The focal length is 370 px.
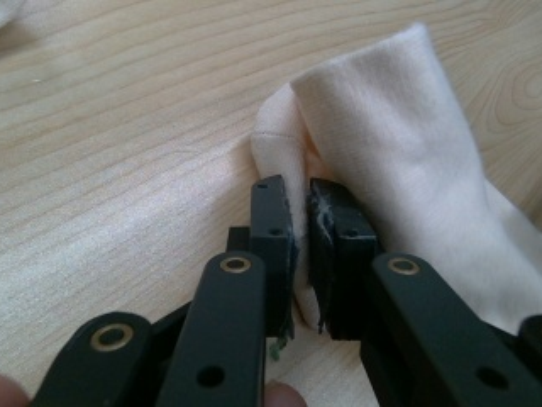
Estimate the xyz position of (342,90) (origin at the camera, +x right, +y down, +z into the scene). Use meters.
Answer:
(0.015, -0.023, 0.077)

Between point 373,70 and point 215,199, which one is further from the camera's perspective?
point 215,199

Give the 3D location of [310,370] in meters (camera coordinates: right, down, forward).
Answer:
(0.011, 0.045, 0.099)

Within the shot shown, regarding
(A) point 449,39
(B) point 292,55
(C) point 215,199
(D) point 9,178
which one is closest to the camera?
(D) point 9,178

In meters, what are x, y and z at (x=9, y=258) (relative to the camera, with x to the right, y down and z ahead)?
(-0.059, 0.012, 0.081)

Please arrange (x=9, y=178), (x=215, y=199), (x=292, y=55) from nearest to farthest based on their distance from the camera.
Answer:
(x=9, y=178) → (x=215, y=199) → (x=292, y=55)

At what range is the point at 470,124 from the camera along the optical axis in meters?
0.187

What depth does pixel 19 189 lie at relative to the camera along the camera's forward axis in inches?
3.45

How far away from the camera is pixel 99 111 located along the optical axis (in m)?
0.105

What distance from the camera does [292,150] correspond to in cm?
9.8

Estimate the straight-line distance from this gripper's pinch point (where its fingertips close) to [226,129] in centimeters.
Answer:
3.9

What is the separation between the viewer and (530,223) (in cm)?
17.2

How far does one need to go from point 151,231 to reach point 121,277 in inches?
0.56

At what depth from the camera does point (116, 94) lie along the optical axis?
0.110 metres

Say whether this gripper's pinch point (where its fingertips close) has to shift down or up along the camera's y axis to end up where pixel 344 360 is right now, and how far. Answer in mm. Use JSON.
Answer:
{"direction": "down", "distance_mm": 37}

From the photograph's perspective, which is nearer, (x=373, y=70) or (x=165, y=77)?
(x=373, y=70)

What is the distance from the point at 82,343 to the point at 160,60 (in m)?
0.098

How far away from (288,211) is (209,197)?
0.032 meters

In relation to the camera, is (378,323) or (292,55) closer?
(378,323)

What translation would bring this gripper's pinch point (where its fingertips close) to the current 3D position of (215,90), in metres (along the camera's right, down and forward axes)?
(-0.025, -0.047, 0.013)

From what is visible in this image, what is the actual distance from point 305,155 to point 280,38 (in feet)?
0.261

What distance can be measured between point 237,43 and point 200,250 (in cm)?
8.6

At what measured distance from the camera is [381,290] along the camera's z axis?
0.062 m

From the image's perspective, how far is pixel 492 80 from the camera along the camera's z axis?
21.9 centimetres

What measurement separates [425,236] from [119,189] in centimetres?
7.8

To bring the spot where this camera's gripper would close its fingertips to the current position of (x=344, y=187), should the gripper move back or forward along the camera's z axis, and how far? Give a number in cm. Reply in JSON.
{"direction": "back", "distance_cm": 2.6}

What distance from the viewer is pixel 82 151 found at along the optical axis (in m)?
0.098
